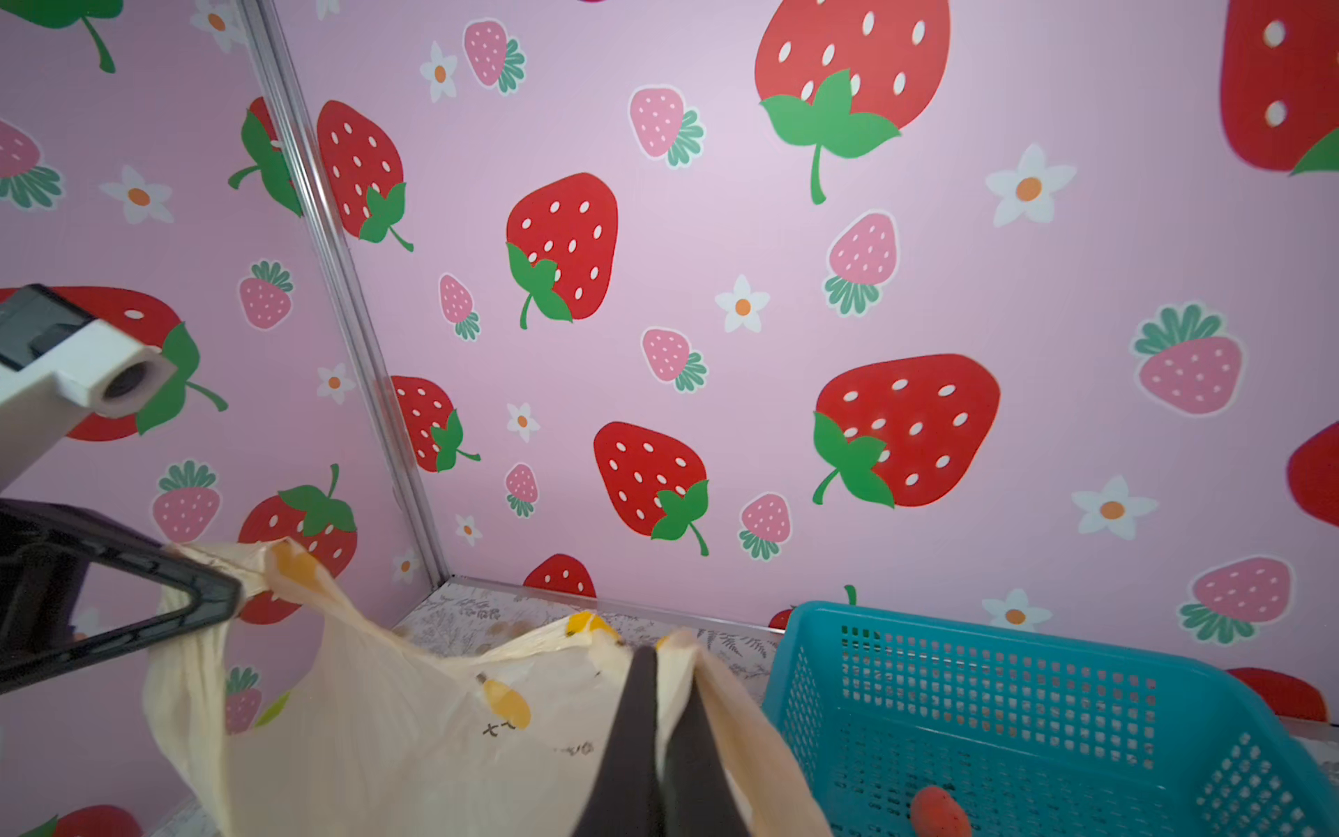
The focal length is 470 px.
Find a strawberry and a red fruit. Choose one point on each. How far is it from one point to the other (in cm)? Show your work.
Strawberry: at (565, 219), depth ≈ 61.0 cm
Red fruit: at (904, 416), depth ≈ 52.0 cm
Gap in the image plane ≈ 46.1 cm
Depth gap = 61.0 - 52.0 = 9.0 cm
Straight-line distance = √(gap in the image plane² + depth gap²) = √(46.1² + 9.0²) = 47.0 cm
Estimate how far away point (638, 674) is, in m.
0.082
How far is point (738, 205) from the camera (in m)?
0.521
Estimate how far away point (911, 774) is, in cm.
44.4
